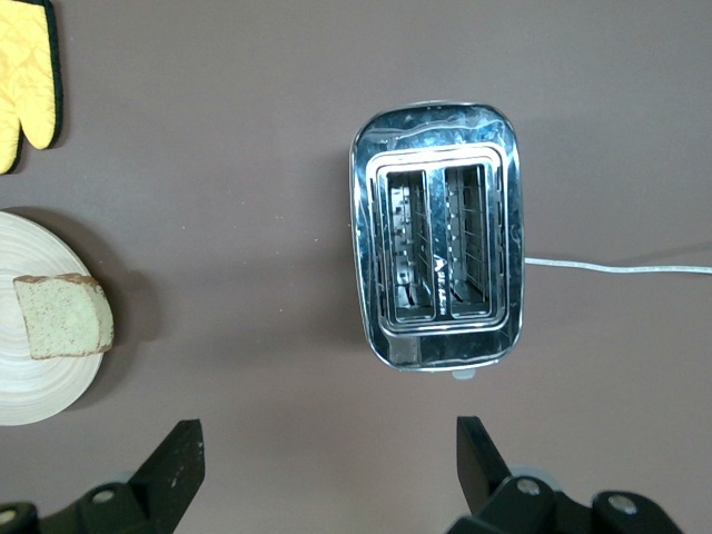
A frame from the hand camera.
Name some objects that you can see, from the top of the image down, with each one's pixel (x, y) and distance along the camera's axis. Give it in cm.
1. yellow oven mitt: [30, 79]; 54.2 cm
2. silver metal toaster: [437, 226]; 38.8 cm
3. bread slice: [66, 315]; 56.6 cm
4. white plate: [31, 391]; 60.6 cm

